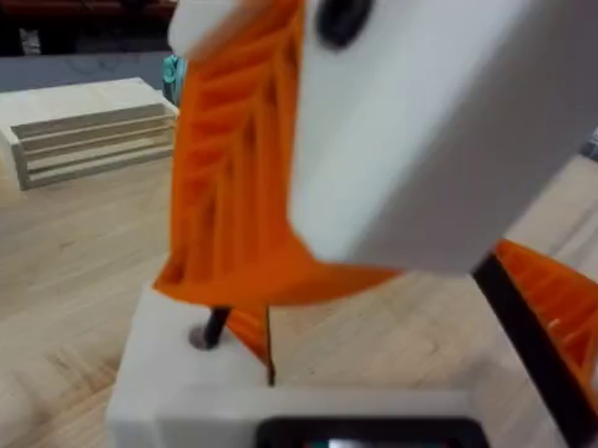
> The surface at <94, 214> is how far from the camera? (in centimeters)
Maybe 42.1 centimeters.
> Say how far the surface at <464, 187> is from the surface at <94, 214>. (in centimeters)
I get 41.7 centimeters.
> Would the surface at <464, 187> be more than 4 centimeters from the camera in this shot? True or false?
true
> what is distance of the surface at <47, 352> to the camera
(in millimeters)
The depth is 299 millimeters.
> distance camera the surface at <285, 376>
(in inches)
Maybe 12.9 inches.
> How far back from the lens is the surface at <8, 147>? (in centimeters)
Approximately 40.8 centimeters.
